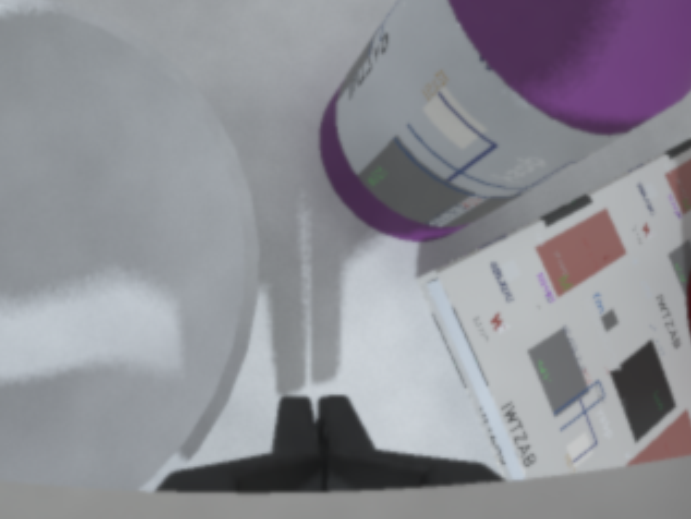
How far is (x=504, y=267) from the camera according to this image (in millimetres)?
161

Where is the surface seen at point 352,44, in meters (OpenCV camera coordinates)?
(0.003, -0.063, 0.176)

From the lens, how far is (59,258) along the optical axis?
0.131 metres

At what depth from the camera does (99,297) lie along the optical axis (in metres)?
0.132

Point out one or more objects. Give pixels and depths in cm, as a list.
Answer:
- book (611, 317): 17.0 cm
- bottle (543, 33): 8.5 cm

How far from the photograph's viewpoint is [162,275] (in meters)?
0.133

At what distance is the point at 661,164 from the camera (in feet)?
0.637

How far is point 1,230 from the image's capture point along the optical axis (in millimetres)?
128

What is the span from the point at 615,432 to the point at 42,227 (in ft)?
0.527

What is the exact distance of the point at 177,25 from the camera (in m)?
0.159

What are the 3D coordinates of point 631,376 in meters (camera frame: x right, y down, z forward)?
(0.085, 0.034, 0.168)

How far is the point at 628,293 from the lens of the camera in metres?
0.175
